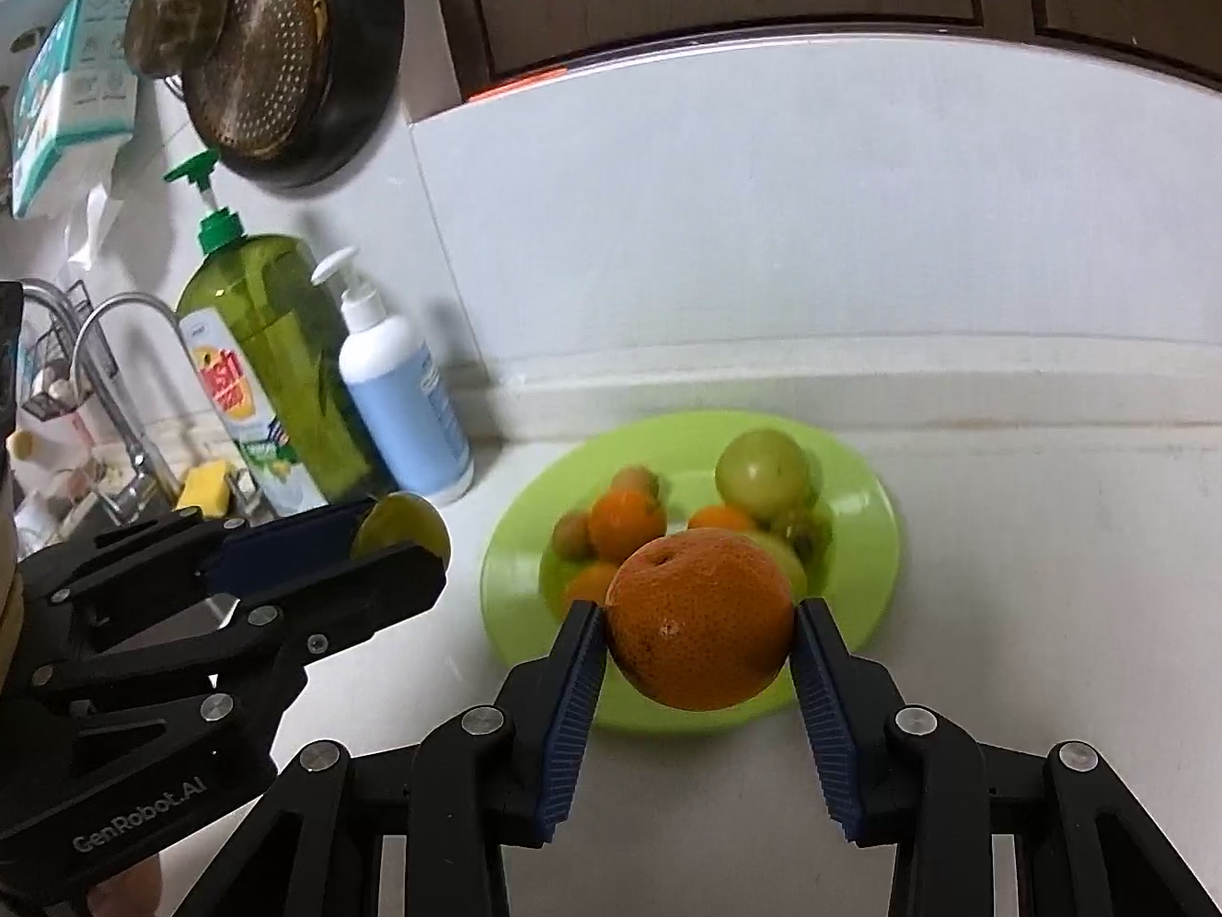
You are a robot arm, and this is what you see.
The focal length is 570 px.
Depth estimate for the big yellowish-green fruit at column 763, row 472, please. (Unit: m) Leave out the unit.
0.284

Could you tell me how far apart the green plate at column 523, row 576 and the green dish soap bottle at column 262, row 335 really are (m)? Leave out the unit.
0.223

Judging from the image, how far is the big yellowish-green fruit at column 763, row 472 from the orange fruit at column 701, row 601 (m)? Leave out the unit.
0.181

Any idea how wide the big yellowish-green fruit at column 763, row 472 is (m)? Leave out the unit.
0.047

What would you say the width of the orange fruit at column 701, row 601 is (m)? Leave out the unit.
0.038

